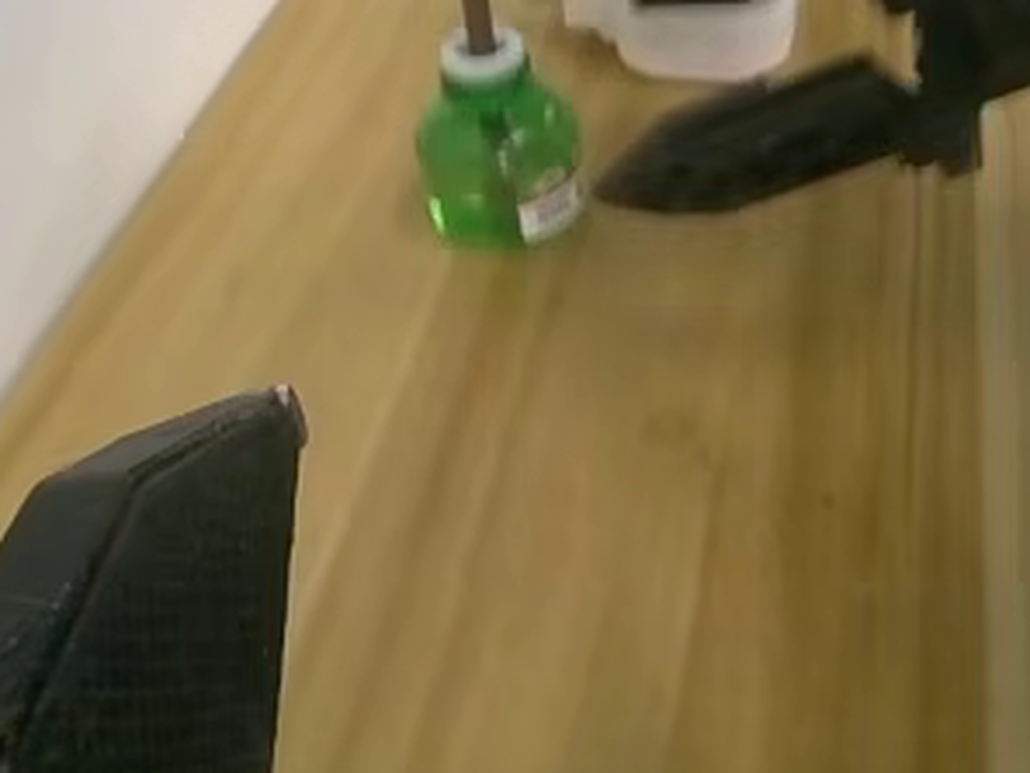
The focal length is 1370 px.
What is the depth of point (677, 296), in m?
0.36
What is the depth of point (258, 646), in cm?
9.0
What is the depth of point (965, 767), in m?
0.26
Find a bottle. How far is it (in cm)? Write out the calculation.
Position in the image: (501, 133)
Edges: (432, 107), (560, 99)
Size in the image = √((560 - 432)² + (107 - 99)²) = 128 px
Real size ≈ 3.4 cm
Depth = focal length × real size / size in the image = 1370 × 3.4 / 128 = 36.4 cm
